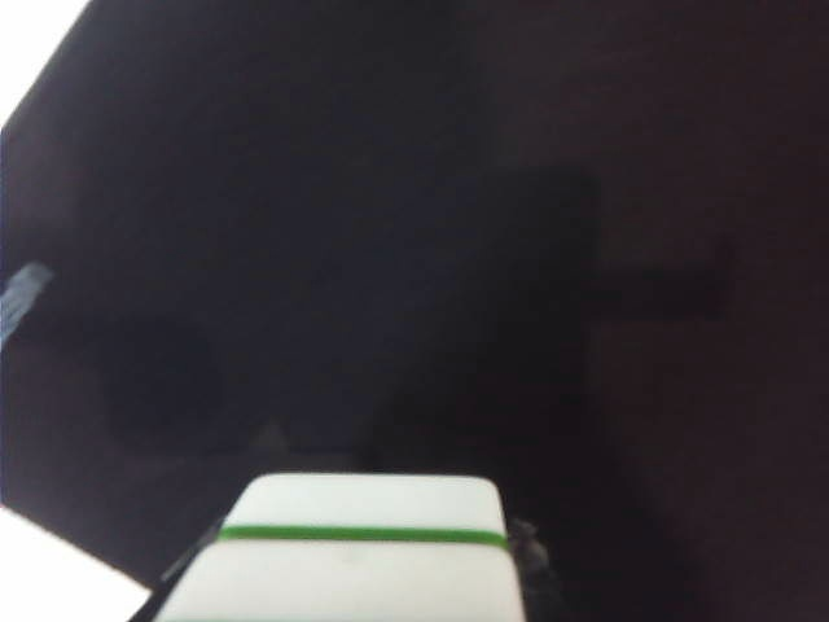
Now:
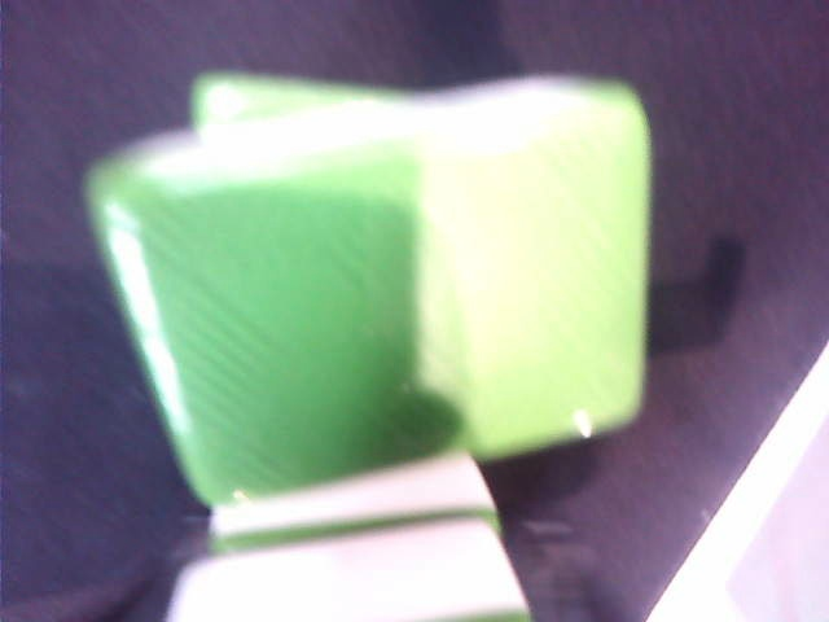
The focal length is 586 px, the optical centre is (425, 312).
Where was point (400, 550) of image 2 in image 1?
out of view
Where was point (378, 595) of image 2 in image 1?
out of view
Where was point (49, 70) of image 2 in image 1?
out of view
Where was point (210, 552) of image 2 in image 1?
moved
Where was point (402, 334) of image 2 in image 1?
out of view
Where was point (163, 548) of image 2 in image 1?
on the gripper
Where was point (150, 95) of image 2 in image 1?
out of view
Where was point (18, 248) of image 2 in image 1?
out of view
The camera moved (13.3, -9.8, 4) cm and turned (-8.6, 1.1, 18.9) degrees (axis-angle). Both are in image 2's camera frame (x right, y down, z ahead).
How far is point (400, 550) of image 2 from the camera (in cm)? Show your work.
In image 1: out of view, so can't triangulate
Depth ~ 7.6 cm
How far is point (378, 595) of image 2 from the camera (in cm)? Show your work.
In image 1: out of view, so can't triangulate
Depth ~ 7.0 cm
